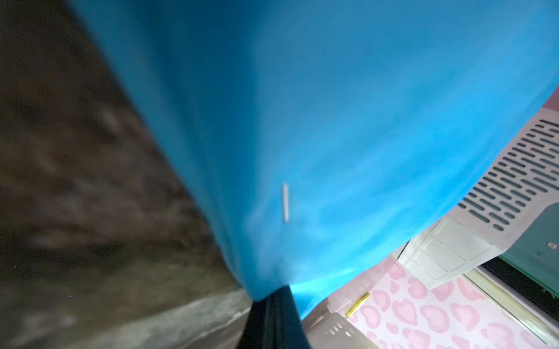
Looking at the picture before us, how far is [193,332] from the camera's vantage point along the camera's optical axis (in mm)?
78

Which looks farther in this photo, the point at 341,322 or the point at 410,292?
the point at 410,292

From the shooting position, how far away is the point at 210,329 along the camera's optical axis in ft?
0.277

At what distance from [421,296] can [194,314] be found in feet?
2.692

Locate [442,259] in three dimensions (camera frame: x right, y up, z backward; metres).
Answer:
(0.320, -0.152, -0.369)

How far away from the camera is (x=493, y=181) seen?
302mm

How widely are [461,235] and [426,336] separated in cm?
53.0

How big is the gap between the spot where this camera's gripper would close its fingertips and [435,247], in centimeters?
41.6

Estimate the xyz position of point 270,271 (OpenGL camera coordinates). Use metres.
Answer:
(-0.001, -0.037, -0.080)

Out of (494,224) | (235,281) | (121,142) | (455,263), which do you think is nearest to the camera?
(121,142)

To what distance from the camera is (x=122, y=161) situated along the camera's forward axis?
3.2 cm

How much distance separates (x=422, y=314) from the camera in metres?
0.622

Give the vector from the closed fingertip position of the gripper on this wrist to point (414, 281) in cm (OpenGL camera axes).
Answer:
(46.8, -28.3, -55.2)

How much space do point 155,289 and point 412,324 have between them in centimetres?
86.7

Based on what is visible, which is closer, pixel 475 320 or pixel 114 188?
pixel 114 188

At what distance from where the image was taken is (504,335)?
0.515m

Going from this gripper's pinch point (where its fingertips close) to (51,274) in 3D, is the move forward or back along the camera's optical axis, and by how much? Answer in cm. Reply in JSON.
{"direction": "back", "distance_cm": 6.0}

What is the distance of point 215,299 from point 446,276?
1.677ft

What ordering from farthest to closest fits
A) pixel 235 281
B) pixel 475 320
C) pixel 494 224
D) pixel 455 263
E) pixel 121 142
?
pixel 475 320 > pixel 455 263 > pixel 494 224 > pixel 235 281 > pixel 121 142

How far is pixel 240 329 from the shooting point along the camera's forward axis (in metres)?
0.105

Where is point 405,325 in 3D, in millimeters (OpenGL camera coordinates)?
(433, -469, -642)

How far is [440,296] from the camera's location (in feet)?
1.973

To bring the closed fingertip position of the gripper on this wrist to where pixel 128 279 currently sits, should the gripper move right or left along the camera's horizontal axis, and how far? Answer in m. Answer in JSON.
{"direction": "left", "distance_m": 0.034}

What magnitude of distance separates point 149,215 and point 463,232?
0.405 m

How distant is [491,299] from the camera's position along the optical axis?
1.431 ft

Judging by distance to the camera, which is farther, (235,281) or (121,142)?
(235,281)

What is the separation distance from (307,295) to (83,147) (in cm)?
13.4
